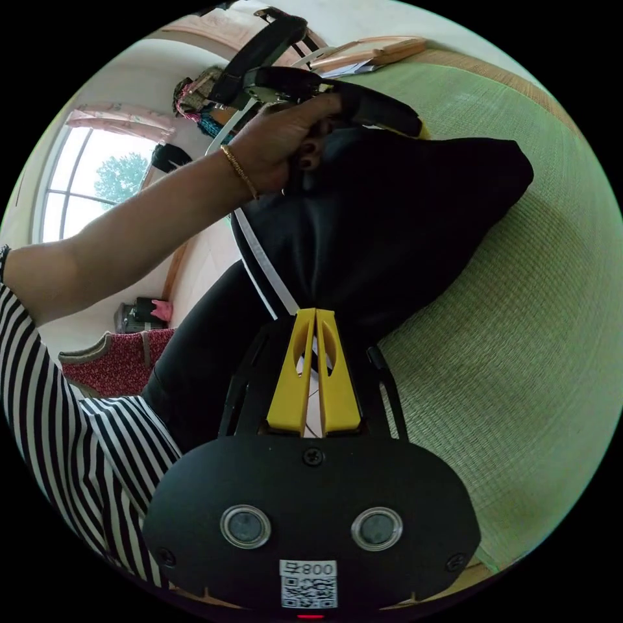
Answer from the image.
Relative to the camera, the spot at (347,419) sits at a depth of 6.1 cm.
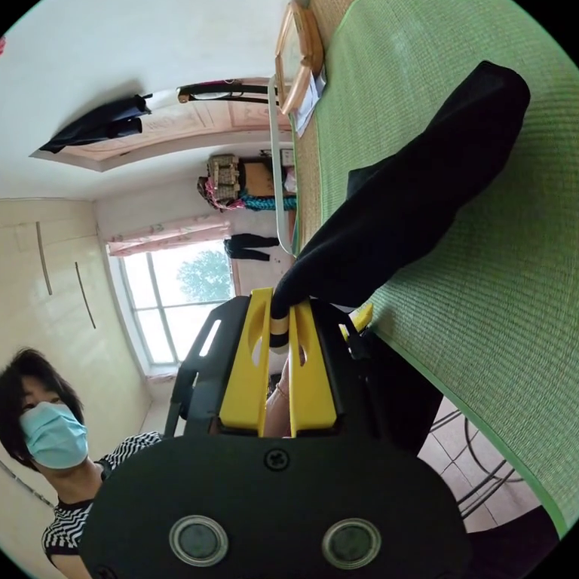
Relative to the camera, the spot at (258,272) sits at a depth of 293.4 cm.
